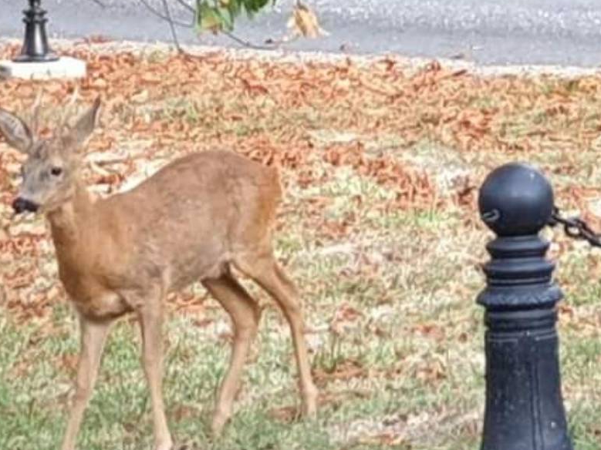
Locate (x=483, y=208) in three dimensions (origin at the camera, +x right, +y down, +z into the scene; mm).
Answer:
(339, -31, 8416)

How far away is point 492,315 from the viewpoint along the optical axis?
8.53 meters

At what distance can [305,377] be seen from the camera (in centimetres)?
1434

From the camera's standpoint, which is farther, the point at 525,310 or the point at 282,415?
the point at 282,415

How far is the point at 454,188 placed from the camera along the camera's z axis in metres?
21.2

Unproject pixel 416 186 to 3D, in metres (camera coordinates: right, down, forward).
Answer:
(0.55, -0.18, 21.27)

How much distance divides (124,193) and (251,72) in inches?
548

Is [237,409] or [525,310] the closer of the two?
[525,310]

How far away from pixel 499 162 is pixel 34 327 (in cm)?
563

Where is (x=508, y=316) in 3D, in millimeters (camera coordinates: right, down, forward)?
(389, 171, 8494)

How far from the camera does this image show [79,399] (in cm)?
1345

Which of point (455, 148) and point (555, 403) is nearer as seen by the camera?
point (555, 403)

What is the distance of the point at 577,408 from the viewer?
45.7 feet

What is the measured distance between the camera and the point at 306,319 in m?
16.9

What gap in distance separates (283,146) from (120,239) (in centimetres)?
989

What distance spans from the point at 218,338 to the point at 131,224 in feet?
9.96

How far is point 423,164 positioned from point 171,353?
21.2 feet

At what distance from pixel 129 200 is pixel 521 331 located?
5.33 m

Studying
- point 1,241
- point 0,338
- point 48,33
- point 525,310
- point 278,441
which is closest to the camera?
point 525,310

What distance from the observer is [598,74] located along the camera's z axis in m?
27.9

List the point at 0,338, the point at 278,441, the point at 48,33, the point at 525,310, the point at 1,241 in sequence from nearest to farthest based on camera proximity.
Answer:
1. the point at 525,310
2. the point at 278,441
3. the point at 0,338
4. the point at 1,241
5. the point at 48,33

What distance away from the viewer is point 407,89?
86.9ft

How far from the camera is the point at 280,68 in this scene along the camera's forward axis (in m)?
28.4
